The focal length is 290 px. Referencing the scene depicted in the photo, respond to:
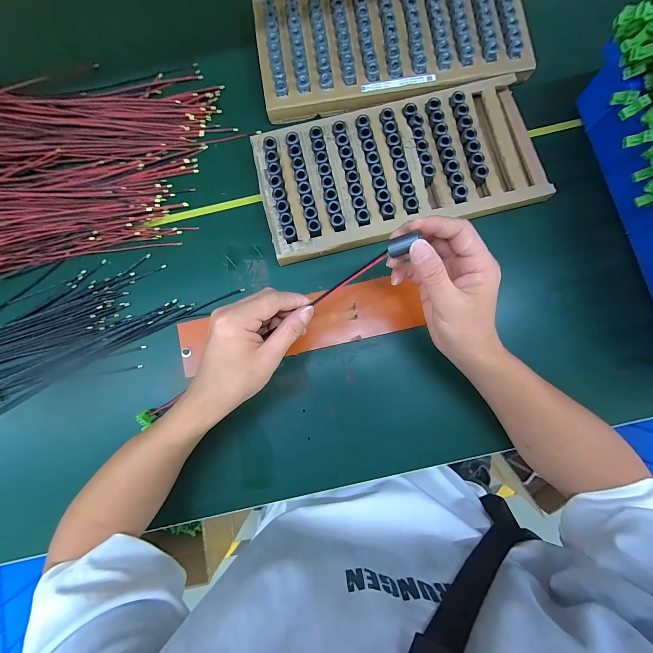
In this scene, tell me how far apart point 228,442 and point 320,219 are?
1.001 feet

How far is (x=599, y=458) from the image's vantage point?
0.897ft

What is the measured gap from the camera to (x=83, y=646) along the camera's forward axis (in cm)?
20.2

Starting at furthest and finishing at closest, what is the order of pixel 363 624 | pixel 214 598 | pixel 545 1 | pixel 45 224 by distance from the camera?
pixel 545 1 > pixel 45 224 > pixel 214 598 > pixel 363 624

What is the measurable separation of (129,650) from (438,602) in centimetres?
22.7

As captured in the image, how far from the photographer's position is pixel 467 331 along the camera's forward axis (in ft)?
0.834

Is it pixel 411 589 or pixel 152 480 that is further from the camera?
pixel 152 480

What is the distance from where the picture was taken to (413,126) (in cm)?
36.6

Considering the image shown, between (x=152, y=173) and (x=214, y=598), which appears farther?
(x=152, y=173)

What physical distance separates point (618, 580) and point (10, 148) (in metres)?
0.824

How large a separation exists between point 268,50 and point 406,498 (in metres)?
0.622

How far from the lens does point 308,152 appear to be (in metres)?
0.372

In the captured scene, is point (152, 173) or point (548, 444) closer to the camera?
point (548, 444)

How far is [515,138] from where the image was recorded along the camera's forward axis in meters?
0.385

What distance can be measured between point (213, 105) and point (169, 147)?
0.088 metres

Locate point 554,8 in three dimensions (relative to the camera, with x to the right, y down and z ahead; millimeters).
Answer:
(417, -582, 522)

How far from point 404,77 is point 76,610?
2.125 ft

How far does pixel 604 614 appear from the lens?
0.202 meters

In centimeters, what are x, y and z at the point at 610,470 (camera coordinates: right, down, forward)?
(27.7, 14.1, 27.8)

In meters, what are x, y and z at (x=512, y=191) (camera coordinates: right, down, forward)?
(0.236, -0.171, 0.362)

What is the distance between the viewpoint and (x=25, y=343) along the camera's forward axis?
38.1 centimetres

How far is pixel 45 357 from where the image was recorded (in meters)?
0.383

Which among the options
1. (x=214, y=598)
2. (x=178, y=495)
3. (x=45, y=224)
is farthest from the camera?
(x=45, y=224)
